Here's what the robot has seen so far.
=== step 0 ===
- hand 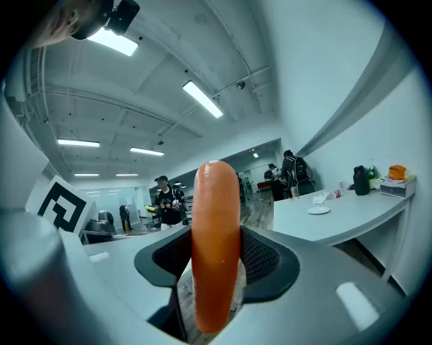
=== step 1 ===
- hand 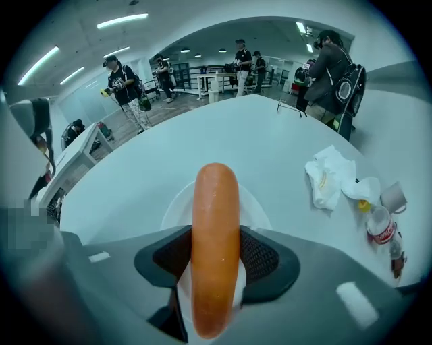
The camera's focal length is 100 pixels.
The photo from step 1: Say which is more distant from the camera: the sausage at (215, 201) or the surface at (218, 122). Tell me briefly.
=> The surface at (218, 122) sits farther back.
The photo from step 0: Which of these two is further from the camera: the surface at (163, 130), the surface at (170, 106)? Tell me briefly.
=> It's the surface at (163, 130).
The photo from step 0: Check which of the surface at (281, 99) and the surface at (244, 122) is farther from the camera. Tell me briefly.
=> Farther: the surface at (244, 122)
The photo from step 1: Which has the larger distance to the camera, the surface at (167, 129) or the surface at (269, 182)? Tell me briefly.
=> I think the surface at (167, 129).
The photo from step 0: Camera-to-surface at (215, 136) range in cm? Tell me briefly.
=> It's roughly 351 cm from the lens.
